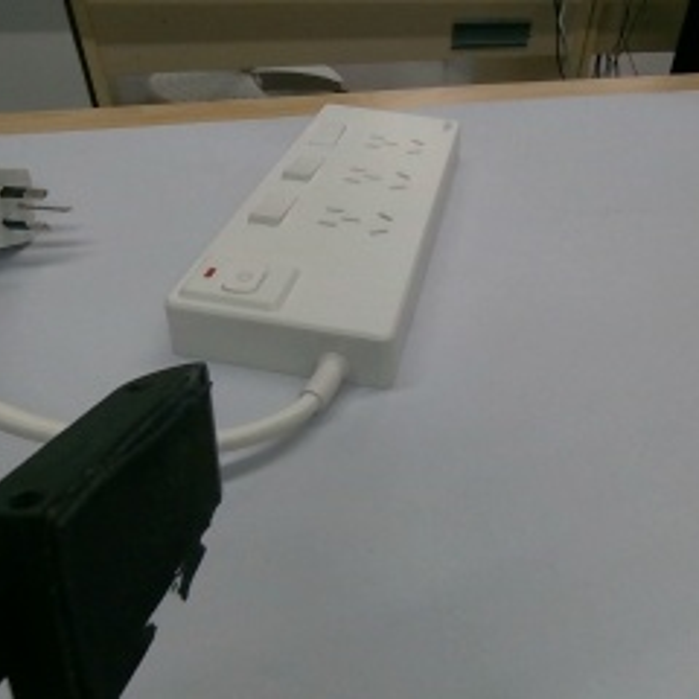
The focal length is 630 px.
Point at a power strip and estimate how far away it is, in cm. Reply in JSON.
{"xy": [295, 289], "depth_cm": 24.6}
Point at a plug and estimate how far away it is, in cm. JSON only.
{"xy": [4, 196], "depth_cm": 26.7}
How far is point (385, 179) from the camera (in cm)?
32.2
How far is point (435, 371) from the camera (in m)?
0.253
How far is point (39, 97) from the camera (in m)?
1.278
